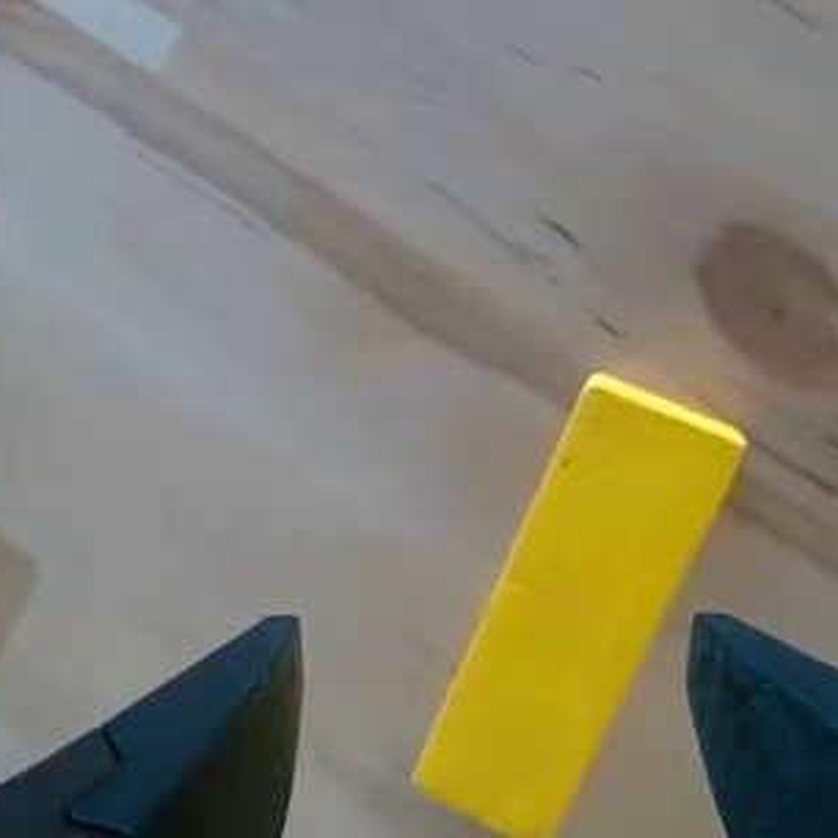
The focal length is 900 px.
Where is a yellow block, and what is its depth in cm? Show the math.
Pixel: (643, 464)
Opposite edges: (503, 579), (649, 644)
Apparent span = √((649 − 503)² + (644 − 579)²) = 160 px
True span ≈ 2.4 cm
Distance = focal length × true span ÷ apparent span = 900 × 2.4 ÷ 160 = 13.5 cm
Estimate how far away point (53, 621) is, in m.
0.184
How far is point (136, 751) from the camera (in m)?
0.070
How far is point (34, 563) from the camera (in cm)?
18.2
